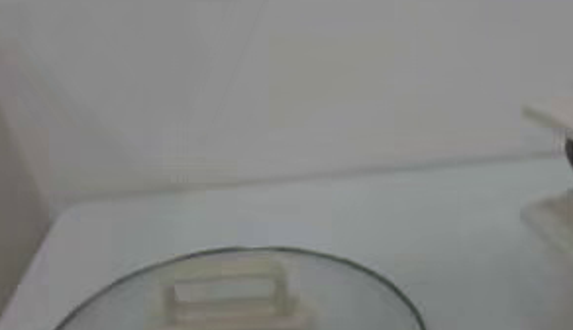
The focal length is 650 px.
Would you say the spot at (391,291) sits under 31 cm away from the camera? No.
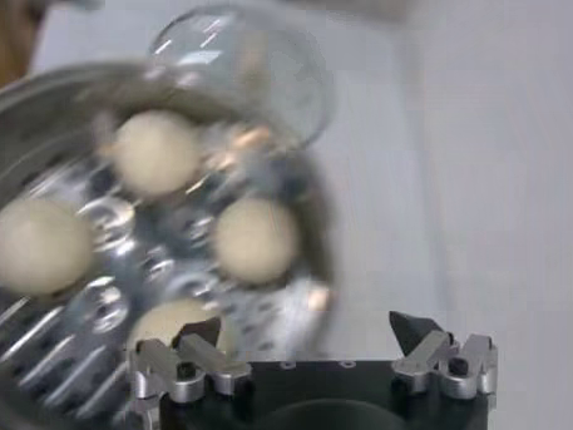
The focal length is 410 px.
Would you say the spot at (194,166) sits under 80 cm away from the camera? Yes.
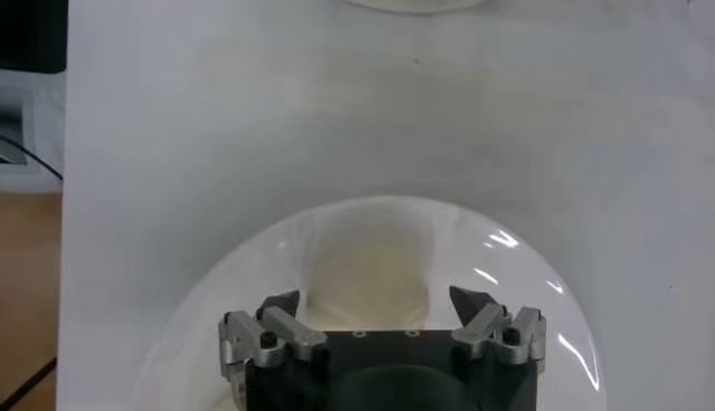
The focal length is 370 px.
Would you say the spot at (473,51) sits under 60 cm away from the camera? Yes.
